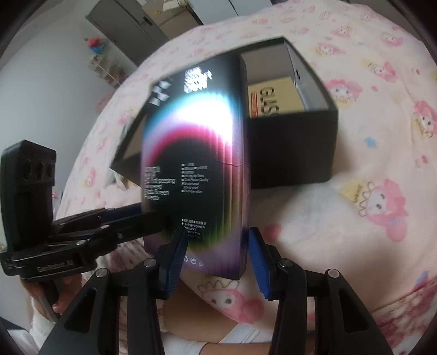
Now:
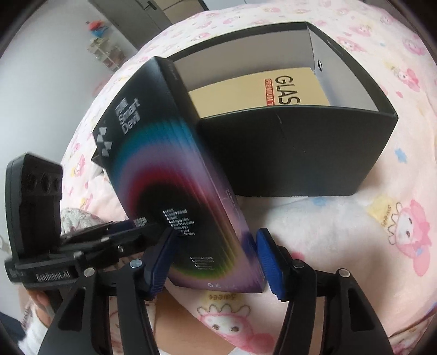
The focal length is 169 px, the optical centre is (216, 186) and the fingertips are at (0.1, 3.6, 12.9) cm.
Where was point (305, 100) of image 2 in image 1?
[282, 108]
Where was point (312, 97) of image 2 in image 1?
[288, 105]
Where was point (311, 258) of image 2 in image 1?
[288, 237]
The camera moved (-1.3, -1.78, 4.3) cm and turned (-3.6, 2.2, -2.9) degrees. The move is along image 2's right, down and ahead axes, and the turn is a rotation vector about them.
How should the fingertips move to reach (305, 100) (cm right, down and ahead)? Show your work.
Match in image 1: (282, 108)
Lens distortion: too large to triangulate
Estimated depth ~ 16.5 cm
Right of the camera ~ 10.8 cm
Down from the camera ~ -10.5 cm
From the fingertips = (right, down, depth) - fingertips = (10.8, -10.5, 16.5) - (0.1, 3.6, 12.9) = (10.7, -14.1, 3.6) cm
Would the fingertips close on that exact spot? no
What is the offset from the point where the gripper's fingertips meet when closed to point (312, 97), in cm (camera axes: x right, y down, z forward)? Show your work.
Match in image 1: (288, 105)
Lens distortion: too large to triangulate
Estimated depth ~ 16.2 cm
Right of the camera ~ 11.7 cm
Down from the camera ~ -10.9 cm
From the fingertips = (right, down, depth) - fingertips = (11.7, -10.9, 16.2) - (0.1, 3.6, 12.9) = (11.6, -14.5, 3.3) cm
Would the fingertips close on that exact spot? no
